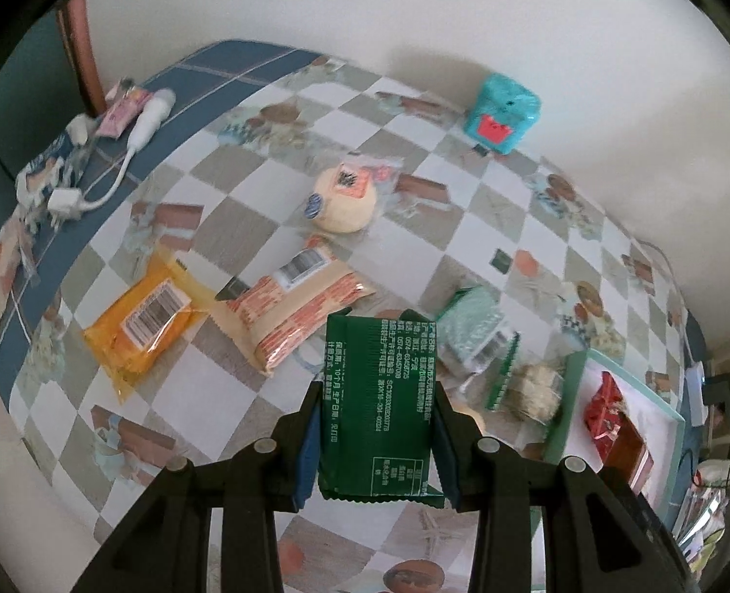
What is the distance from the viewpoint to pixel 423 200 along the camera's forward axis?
284 millimetres

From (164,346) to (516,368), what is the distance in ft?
0.908

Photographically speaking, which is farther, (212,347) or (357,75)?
(357,75)

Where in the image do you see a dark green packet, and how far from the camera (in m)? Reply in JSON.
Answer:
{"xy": [380, 408], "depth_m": 0.098}

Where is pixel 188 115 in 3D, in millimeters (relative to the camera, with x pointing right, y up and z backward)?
(-235, 244, -293)

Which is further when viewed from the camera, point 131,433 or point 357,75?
point 357,75

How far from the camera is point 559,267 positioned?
11.27 inches

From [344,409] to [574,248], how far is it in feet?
1.160

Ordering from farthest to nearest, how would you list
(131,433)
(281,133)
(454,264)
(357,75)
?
(357,75) → (281,133) → (454,264) → (131,433)

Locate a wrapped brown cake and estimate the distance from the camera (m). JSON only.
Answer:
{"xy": [536, 389], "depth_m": 0.204}

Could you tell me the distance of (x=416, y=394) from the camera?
99 millimetres

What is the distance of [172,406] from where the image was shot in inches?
7.01

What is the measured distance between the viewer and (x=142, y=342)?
15.9 centimetres

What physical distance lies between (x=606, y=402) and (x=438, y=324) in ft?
0.613

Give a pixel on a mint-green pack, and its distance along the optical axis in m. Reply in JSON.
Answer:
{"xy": [471, 319], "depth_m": 0.212}

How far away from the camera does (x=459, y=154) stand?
1.072 ft

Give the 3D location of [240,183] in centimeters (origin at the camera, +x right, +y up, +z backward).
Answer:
(-12.1, 11.1, -26.0)

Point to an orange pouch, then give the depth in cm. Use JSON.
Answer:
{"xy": [139, 319], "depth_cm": 15.8}

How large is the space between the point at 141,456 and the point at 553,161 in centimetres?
60.5

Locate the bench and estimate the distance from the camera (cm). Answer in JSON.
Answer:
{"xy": [257, 138], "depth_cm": 28.6}

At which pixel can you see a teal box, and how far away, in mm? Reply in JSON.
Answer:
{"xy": [502, 112], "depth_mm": 286}

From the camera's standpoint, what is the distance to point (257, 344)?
180 millimetres

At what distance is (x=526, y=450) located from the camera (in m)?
0.206
